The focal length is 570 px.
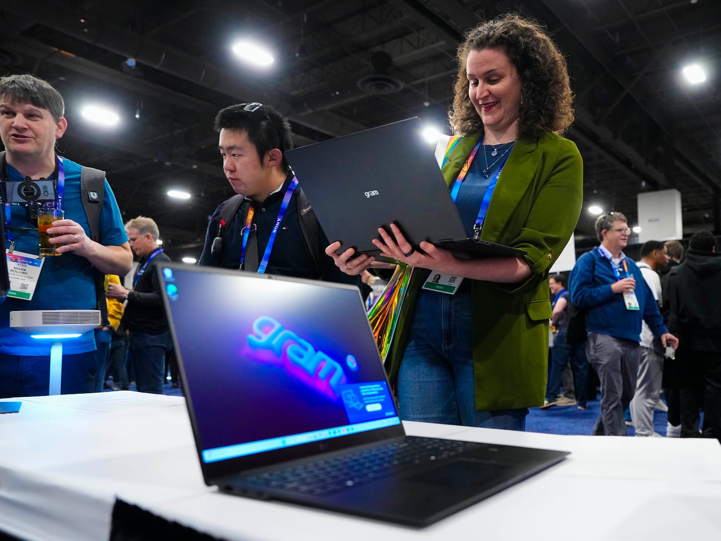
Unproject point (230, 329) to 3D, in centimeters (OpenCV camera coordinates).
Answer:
(-14, 6, 61)

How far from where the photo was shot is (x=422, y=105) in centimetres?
895

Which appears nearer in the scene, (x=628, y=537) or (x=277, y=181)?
(x=628, y=537)

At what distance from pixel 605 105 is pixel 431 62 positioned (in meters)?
2.79

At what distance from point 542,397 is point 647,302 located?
2908mm

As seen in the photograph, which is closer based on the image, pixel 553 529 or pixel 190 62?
pixel 553 529

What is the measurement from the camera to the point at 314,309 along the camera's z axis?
72 cm

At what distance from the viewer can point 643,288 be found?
3512 mm

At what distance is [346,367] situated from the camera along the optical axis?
0.72m

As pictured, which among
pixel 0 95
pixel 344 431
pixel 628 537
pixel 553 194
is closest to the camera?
pixel 628 537

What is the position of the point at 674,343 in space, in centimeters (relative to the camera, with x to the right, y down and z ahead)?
(199, 46, 360)

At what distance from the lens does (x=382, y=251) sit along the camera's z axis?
1.11 metres

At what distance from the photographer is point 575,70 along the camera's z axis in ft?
23.0

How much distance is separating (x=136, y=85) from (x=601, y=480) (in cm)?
844

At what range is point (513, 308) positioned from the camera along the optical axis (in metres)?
1.16

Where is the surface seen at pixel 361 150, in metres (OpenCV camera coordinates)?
(0.00, -0.21, 1.01)

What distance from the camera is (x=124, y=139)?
30.0ft

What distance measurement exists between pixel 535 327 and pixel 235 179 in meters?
1.03

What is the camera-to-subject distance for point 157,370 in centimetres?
353

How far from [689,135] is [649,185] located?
206cm

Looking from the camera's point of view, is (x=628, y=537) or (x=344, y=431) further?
(x=344, y=431)

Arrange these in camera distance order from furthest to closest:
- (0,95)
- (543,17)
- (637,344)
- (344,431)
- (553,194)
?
(543,17), (637,344), (0,95), (553,194), (344,431)

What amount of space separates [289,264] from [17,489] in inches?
44.6
